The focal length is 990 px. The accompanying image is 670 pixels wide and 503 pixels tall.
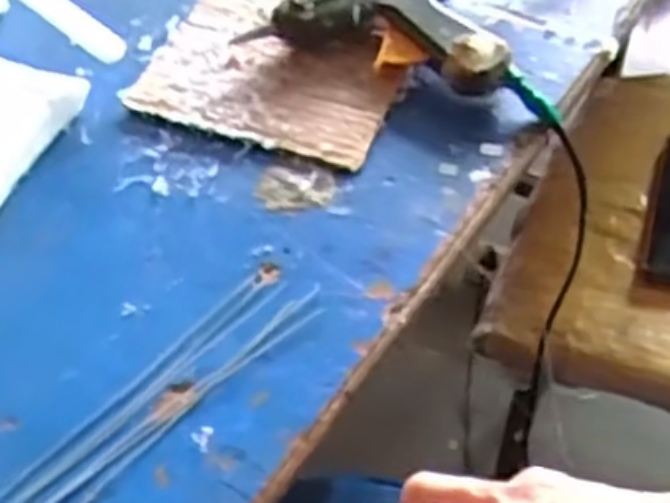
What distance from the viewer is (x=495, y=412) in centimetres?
124.3

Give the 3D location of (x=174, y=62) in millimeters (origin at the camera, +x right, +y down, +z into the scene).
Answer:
(-97, -112, 597)

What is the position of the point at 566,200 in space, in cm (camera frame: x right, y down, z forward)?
(18.8, -4.1, 81.6)

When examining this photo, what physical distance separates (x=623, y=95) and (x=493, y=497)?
1.962ft

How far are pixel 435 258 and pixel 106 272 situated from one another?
16.8 cm

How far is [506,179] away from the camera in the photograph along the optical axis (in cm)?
54.1

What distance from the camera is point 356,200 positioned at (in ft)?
1.74

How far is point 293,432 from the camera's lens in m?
0.44

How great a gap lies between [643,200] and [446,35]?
321 mm

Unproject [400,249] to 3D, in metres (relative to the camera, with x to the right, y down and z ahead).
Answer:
(0.033, 0.000, 0.505)

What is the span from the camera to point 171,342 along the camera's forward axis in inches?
18.64

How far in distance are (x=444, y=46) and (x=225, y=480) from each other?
28.5cm

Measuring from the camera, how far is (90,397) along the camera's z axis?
1.494 ft

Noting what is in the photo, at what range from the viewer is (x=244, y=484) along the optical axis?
0.42 metres

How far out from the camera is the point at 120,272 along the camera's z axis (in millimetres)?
504

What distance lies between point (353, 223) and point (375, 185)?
1.18 inches

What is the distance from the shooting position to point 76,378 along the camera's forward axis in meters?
0.46
